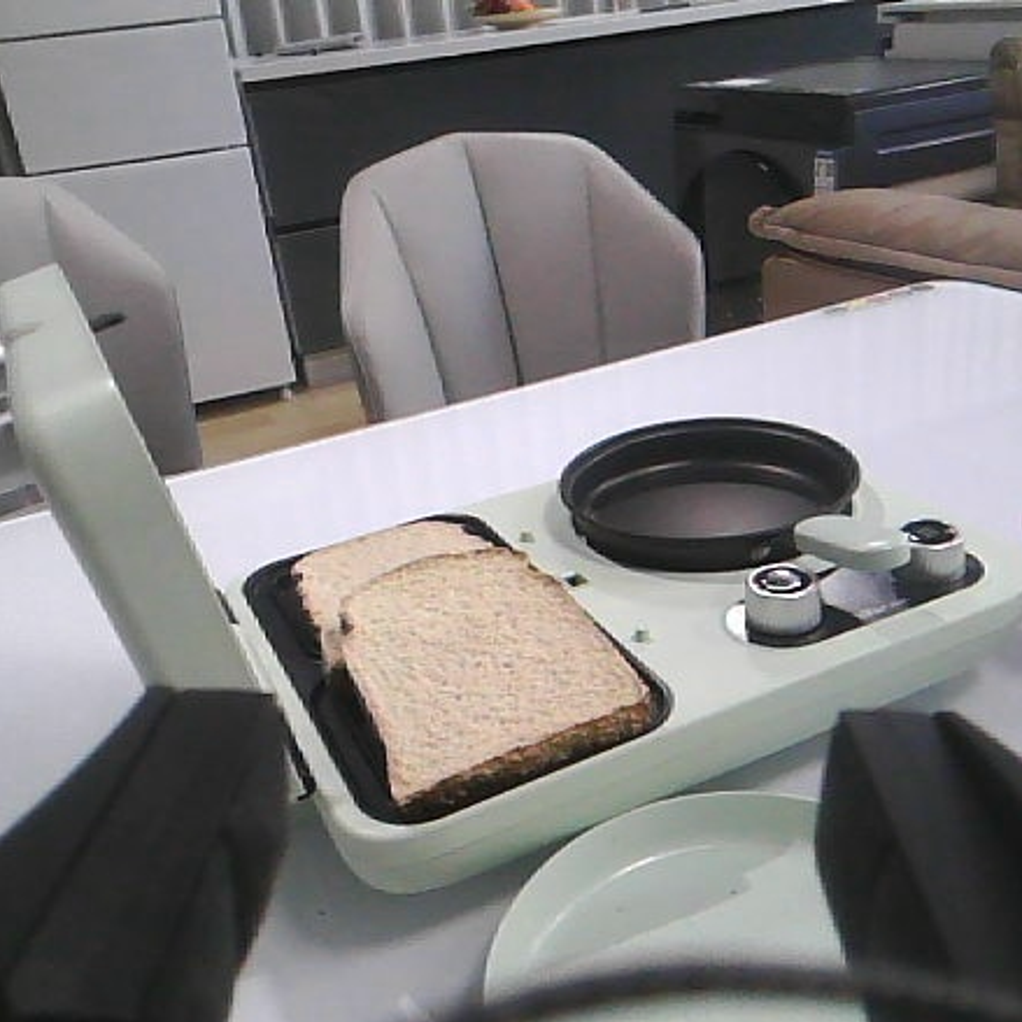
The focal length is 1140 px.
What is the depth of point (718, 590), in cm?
55.4
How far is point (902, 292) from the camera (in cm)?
119.8
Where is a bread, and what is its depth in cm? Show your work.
Location: (487, 676)
Edge pixels: (366, 711), (591, 623)
Apparent size = √((591 − 366)² + (711 − 623)²) = 242 px
Physical size ≈ 10.3 cm
Distance from the camera = focal length × physical size / apparent size = 1140 × 10.3 / 242 = 48.5 cm
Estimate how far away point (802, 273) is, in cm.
198.3
